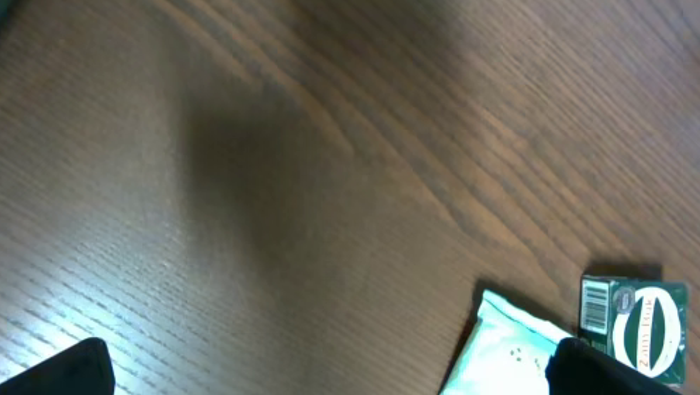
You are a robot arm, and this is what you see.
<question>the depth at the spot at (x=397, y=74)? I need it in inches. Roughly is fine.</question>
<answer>10 inches</answer>
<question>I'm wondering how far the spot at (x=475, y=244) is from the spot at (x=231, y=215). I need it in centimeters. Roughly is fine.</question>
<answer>14 centimeters</answer>
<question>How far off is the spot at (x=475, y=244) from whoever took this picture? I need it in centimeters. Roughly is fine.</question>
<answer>27 centimeters</answer>
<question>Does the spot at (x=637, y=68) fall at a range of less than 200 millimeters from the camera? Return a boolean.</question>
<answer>False</answer>
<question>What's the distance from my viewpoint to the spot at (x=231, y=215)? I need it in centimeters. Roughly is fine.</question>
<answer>23 centimeters</answer>
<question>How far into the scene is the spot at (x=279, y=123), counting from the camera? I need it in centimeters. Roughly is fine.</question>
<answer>24 centimeters</answer>
